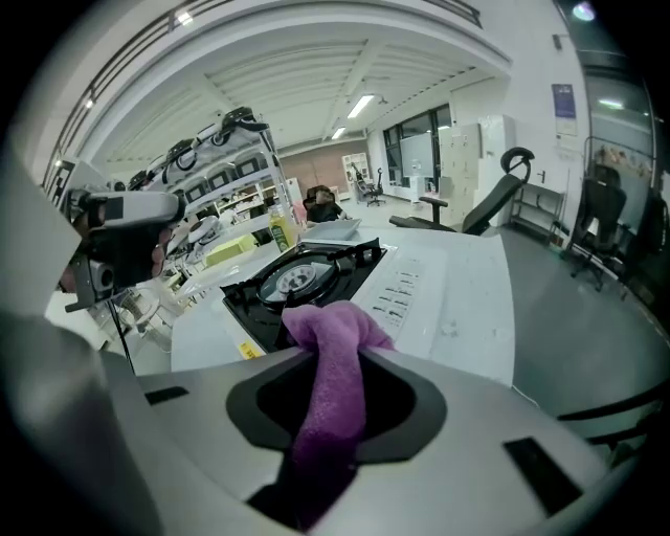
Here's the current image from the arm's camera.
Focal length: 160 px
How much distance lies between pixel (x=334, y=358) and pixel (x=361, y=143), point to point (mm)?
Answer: 6901
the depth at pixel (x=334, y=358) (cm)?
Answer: 7.8
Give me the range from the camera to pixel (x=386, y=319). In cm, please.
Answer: 14.2
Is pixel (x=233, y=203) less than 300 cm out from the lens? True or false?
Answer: false
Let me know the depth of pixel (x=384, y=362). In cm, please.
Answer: 7.1
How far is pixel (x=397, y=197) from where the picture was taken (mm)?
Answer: 5134
